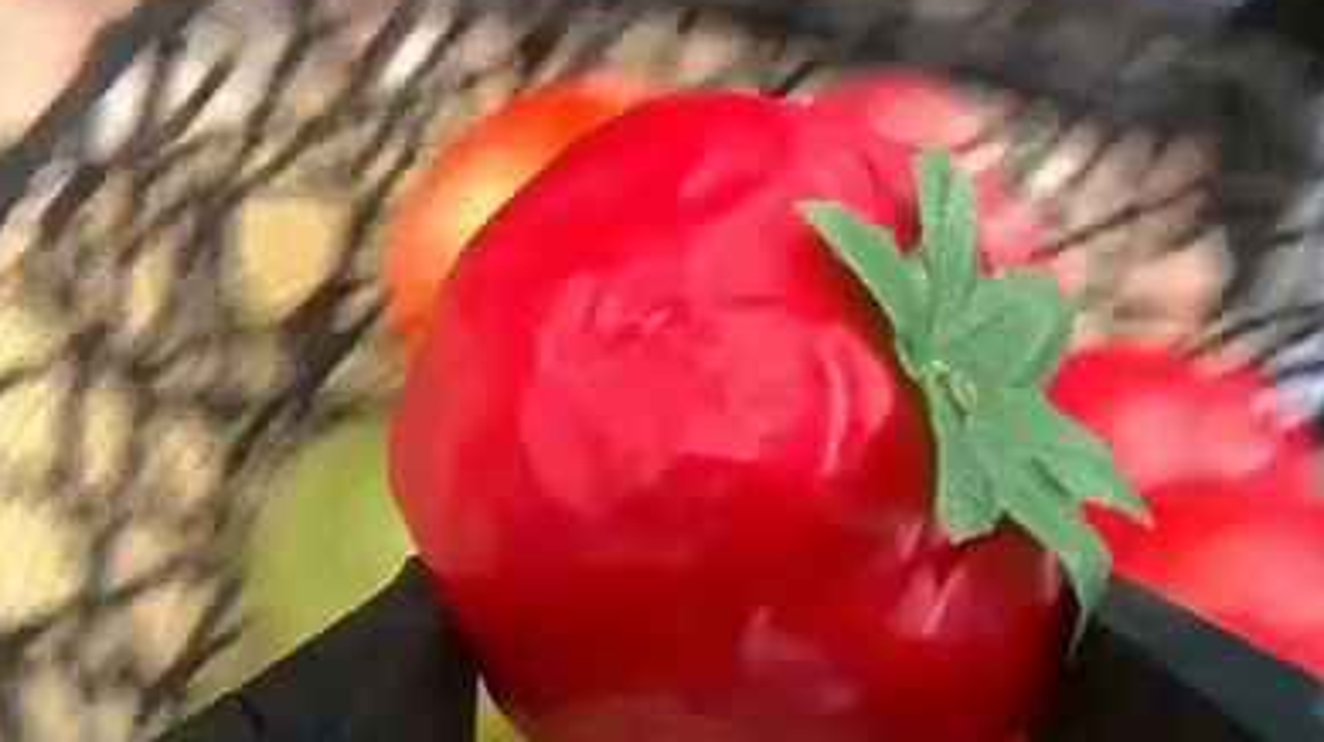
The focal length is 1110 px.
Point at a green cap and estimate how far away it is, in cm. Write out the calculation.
Location: (978, 348)
Endpoints: (915, 210), (1087, 611)
Size in pixels = sqrt((1087 - 915)^2 + (611 - 210)^2) = 436 px
True size: about 3.5 cm
Depth = focal length * true size / size in pixels = 1110 * 3.5 / 436 = 8.9 cm
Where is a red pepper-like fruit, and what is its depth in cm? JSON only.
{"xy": [713, 454], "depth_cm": 7.9}
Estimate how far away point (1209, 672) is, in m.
0.077
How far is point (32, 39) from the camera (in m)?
0.298
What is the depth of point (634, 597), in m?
0.084
